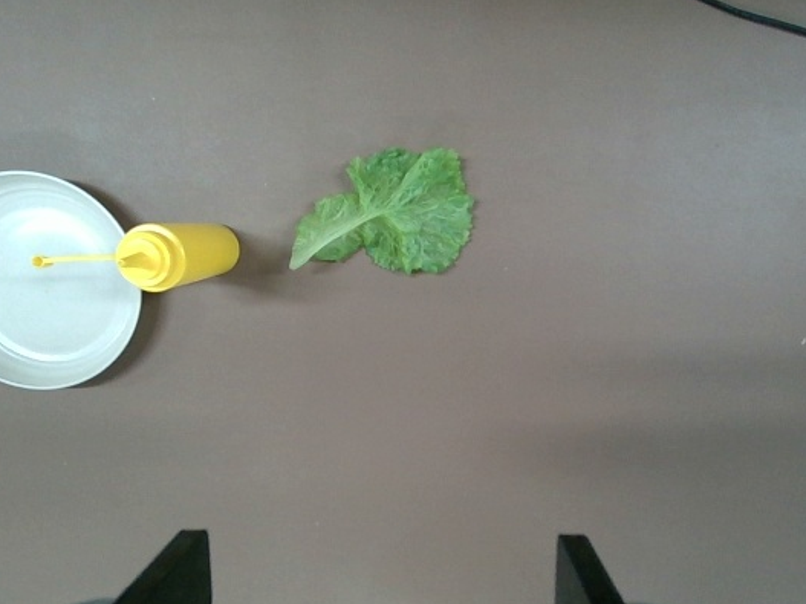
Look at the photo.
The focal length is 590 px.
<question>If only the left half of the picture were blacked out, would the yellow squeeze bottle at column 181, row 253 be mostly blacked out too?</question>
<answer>Yes.</answer>
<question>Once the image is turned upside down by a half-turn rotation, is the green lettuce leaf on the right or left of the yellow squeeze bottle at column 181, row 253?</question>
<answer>Left.</answer>
